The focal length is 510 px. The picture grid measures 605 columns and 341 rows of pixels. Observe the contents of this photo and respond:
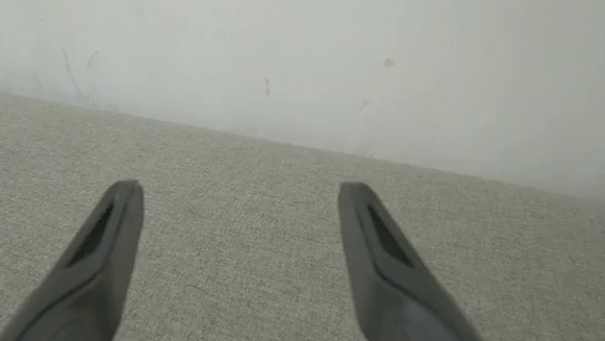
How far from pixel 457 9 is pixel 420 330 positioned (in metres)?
0.446

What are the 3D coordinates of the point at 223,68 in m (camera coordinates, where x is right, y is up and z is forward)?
(-0.089, 0.114, 0.562)

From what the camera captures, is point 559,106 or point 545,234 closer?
point 545,234

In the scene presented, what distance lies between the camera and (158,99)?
608 millimetres

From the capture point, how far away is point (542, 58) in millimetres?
478

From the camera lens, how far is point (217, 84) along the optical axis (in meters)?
0.577

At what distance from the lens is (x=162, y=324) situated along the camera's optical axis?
0.259m

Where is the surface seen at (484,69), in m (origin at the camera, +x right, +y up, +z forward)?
(0.168, 0.095, 0.495)

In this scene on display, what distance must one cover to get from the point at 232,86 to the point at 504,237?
12.98 inches

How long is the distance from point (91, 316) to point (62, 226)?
0.854ft

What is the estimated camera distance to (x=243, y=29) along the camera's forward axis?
1.742 ft

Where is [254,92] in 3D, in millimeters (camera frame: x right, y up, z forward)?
(-54, 88, 569)

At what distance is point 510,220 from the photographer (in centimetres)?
37.7

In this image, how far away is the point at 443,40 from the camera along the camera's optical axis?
489 millimetres

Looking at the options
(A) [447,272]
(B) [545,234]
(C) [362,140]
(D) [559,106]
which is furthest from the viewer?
(C) [362,140]

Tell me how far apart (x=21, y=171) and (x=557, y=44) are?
456 millimetres

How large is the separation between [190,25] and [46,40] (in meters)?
0.206

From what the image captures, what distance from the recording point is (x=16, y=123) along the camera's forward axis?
43.7 cm

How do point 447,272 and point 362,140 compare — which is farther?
point 362,140

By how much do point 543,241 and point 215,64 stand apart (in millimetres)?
364

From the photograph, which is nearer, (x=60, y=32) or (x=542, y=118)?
(x=542, y=118)

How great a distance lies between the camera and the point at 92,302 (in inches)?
3.16

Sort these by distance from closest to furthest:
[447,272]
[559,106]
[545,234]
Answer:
[447,272] < [545,234] < [559,106]
